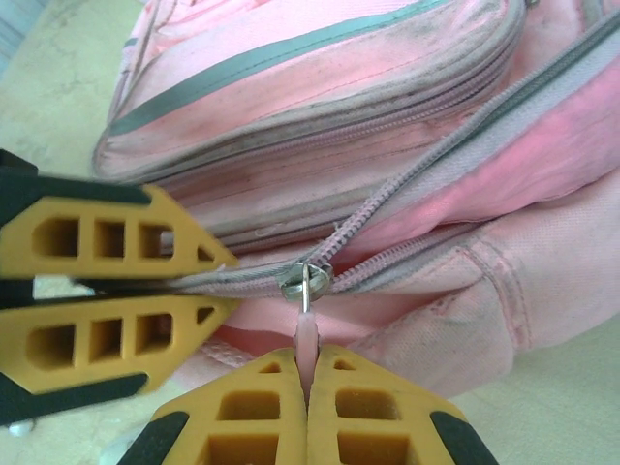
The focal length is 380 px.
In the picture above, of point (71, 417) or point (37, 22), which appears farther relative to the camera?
point (37, 22)

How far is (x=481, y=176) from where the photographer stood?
0.121 m

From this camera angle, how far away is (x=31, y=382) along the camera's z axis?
0.268ft

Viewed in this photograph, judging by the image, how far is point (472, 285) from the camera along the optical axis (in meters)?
0.130

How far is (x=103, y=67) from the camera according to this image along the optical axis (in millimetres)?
469

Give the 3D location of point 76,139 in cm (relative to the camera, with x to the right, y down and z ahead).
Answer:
(-27.0, -10.4, 42.9)

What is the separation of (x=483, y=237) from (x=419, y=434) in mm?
90

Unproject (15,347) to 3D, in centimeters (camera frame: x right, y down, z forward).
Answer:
(-6.3, 2.5, 8.0)

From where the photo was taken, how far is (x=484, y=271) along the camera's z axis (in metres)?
0.129

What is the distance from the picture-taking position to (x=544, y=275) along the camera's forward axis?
13.0cm

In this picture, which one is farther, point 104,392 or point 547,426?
point 547,426

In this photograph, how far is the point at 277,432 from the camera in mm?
59

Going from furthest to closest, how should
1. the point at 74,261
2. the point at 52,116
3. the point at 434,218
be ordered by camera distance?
the point at 52,116 > the point at 434,218 > the point at 74,261

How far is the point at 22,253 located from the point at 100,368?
0.032m

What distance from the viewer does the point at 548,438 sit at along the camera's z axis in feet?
0.583

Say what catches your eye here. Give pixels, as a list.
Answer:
- slider (309, 276)

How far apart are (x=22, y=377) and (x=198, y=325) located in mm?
39

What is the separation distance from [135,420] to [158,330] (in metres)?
0.202
